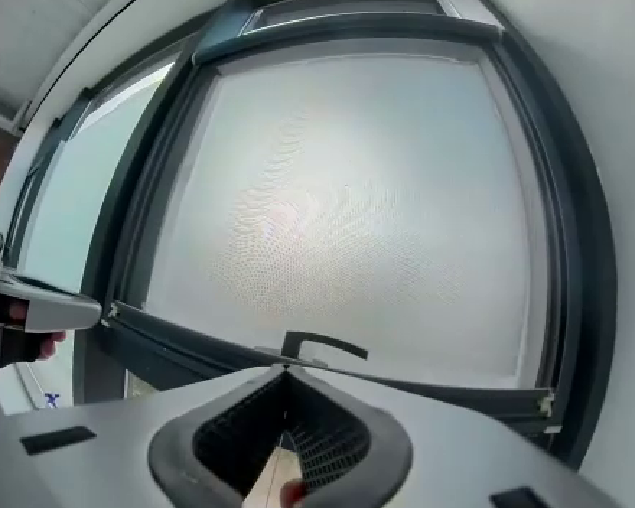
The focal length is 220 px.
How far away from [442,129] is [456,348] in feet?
1.305

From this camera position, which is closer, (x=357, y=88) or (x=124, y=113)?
(x=357, y=88)

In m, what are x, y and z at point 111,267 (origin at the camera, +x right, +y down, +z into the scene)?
(-0.444, 0.028, 0.351)

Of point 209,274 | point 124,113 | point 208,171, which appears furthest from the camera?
point 124,113

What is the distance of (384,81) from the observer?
0.438 m

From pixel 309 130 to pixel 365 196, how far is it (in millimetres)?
200

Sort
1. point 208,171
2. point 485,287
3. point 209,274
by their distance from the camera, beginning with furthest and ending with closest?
point 208,171, point 209,274, point 485,287

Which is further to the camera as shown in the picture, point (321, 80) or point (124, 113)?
point (124, 113)

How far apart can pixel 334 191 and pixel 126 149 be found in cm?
52.9

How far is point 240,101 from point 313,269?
0.508 m

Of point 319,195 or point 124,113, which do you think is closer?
point 319,195

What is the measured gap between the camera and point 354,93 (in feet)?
1.447

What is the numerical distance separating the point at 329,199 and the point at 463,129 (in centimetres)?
31.8

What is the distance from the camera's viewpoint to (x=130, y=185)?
15.00 inches

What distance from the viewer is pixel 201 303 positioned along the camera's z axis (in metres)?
0.376

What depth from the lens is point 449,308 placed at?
307mm

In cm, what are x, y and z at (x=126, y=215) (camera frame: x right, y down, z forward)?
(-42.5, -9.1, 37.6)

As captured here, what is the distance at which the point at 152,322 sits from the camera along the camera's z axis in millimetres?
316

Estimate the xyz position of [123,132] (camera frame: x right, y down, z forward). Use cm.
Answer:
(-76.7, -51.1, 61.1)

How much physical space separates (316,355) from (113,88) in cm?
198.3

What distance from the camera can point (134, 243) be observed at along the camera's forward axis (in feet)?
1.248

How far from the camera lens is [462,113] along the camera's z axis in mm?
384

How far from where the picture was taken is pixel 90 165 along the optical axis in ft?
2.102
